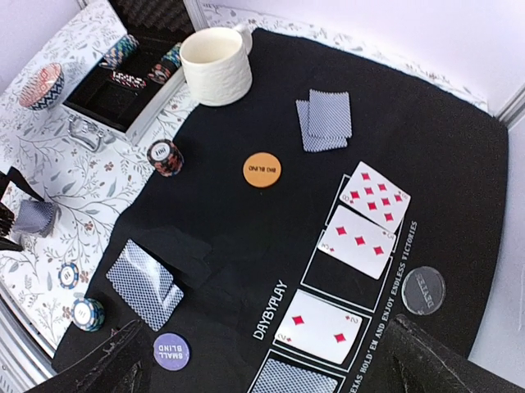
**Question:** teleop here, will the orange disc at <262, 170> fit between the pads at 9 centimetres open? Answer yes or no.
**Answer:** Yes.

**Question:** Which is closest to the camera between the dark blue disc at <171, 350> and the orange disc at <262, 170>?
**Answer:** The dark blue disc.

